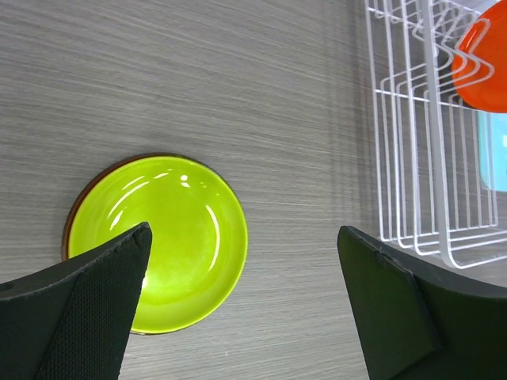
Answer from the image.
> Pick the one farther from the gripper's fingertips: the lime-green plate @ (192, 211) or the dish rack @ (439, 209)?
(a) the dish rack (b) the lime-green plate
(a) the dish rack
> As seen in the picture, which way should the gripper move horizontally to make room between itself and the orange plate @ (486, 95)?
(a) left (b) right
(a) left
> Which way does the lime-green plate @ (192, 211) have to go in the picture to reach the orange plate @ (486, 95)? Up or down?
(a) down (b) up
(b) up
